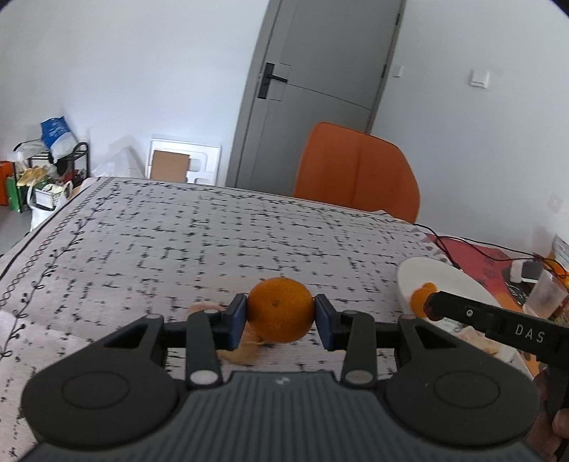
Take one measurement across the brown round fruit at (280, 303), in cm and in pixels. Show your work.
Actual span ~ 3.4 cm
Endpoints: (280, 277), (280, 342)
Span in the image = 342 - 277 = 65 px
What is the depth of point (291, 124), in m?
1.55
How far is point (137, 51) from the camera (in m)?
1.11
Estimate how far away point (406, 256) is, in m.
0.42
